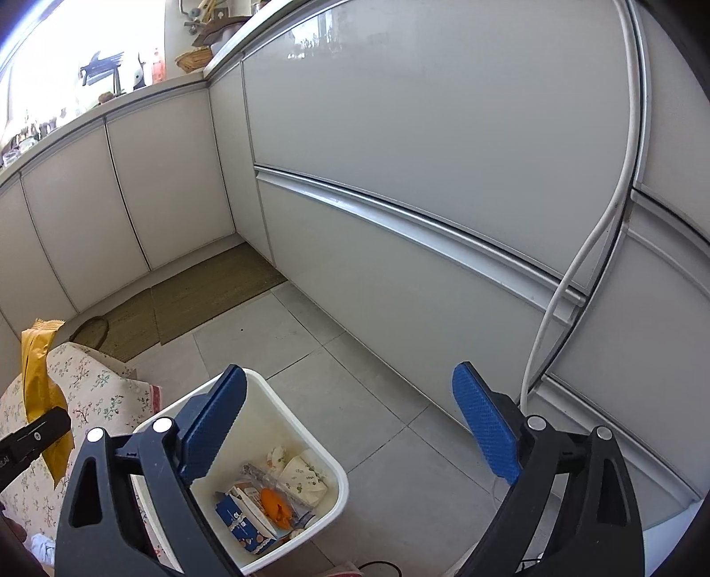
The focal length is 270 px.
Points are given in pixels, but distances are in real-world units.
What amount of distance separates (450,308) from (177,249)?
1021 millimetres

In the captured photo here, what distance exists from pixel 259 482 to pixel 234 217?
92.8 cm

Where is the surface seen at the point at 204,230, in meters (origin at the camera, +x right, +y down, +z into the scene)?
(-0.581, -0.255, 0.968)

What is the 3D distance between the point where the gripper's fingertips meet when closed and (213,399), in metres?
0.068

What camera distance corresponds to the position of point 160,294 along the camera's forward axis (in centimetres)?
89.2

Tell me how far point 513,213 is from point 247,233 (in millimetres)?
900

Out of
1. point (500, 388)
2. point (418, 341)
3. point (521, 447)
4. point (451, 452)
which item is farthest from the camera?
point (451, 452)

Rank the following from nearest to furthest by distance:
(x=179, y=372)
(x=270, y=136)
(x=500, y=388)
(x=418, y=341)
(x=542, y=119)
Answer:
(x=542, y=119), (x=500, y=388), (x=418, y=341), (x=270, y=136), (x=179, y=372)

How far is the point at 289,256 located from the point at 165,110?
723mm

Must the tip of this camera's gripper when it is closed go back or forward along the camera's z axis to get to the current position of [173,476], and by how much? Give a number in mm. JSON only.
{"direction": "back", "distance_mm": 85}

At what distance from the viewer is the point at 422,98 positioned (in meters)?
0.223

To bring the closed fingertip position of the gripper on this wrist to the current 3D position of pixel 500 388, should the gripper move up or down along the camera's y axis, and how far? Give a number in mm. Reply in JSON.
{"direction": "down", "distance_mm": 89}

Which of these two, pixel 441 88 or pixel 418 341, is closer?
pixel 441 88

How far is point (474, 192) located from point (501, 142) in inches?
2.38

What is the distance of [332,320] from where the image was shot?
76.0 centimetres

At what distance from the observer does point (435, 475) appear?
419 millimetres

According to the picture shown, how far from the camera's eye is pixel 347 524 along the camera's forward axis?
1.174 ft

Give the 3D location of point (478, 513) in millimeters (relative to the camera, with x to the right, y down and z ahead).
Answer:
(238, 407, 342)

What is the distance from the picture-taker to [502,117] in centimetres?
17.4

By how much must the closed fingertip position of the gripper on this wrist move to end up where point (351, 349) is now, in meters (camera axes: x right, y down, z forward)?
(0.002, 0.104, 0.547)

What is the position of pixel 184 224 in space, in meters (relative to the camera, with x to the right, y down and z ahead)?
(-0.638, -0.266, 0.898)

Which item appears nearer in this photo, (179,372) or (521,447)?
(521,447)

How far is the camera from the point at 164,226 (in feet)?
2.760

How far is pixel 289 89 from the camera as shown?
1.223ft

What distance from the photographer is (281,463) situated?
1.387 feet

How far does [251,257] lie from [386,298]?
2.527 ft

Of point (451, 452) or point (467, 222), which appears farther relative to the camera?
point (451, 452)
